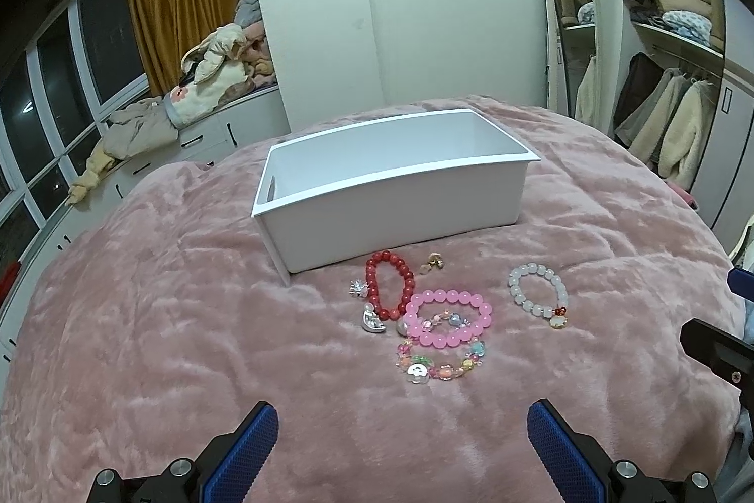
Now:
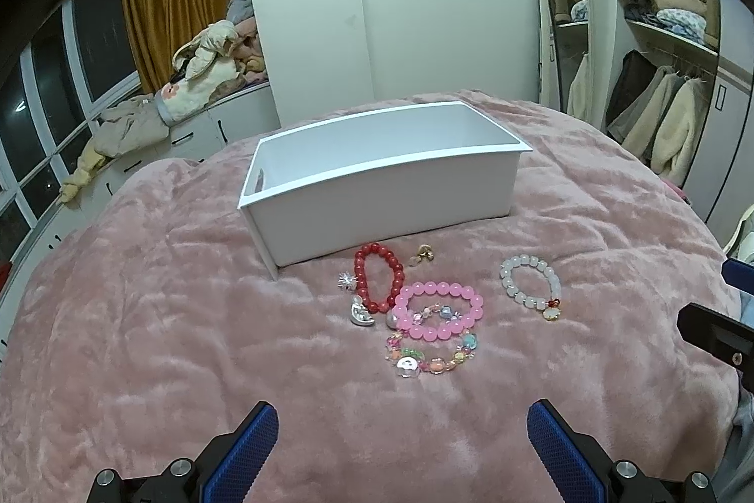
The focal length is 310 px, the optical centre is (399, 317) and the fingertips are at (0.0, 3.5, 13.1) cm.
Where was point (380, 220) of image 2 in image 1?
[392, 228]
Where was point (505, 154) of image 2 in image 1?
[514, 164]
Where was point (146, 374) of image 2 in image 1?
[160, 377]
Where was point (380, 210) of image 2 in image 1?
[391, 218]
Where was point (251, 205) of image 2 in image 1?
[264, 213]
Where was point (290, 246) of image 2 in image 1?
[303, 253]
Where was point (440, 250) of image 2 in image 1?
[450, 258]
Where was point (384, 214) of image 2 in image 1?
[396, 223]
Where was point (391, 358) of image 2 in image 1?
[402, 364]
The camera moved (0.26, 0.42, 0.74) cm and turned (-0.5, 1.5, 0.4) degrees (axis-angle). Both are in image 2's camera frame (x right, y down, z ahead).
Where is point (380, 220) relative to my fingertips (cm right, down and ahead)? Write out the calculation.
Same point in image 1: (392, 228)
Lens distortion: small
Without the rotation = (392, 228) rotated by (0.5, -1.5, -0.4) degrees = (383, 225)
Disparity in y = 225 − 220 = 5 px, too small to triangulate
Estimated depth ≈ 30.6 cm
Right of the camera ≈ -1.9 cm
Down from the camera ≈ -10.0 cm
From the fingertips = (right, down, depth) − fingertips = (-1.9, -10.0, 30.6) − (0.0, 3.5, 13.1) = (-1.9, -13.5, 17.5) cm
If I closed now, would that point be between the fingertips? no
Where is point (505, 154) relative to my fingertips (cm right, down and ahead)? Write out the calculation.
Same point in image 1: (514, 164)
Lens distortion: too large to triangulate
Estimated depth ≈ 26.9 cm
Right of the camera ≈ 10.7 cm
Down from the camera ≈ -16.5 cm
From the fingertips = (right, down, depth) − fingertips = (10.7, -16.5, 26.9) − (0.0, 3.5, 13.1) = (10.7, -20.0, 13.8) cm
If I closed now, would that point be between the fingertips? no
